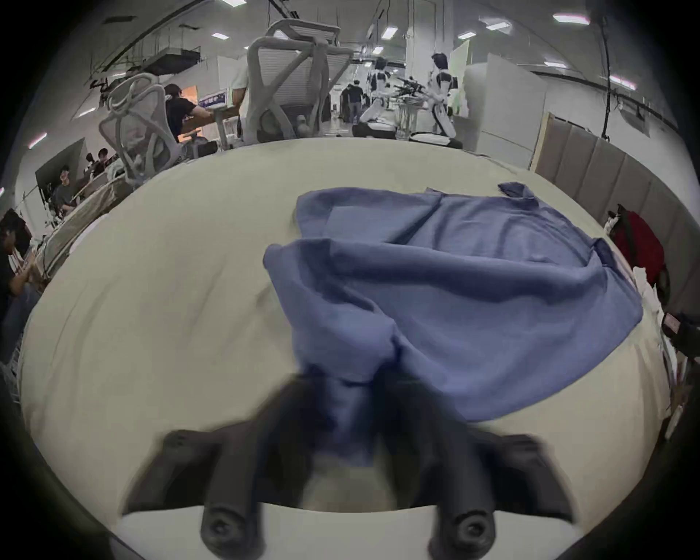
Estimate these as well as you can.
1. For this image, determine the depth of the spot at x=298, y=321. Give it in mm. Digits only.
143
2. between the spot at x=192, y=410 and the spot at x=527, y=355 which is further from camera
spot at x=527, y=355
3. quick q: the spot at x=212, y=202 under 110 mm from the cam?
nope
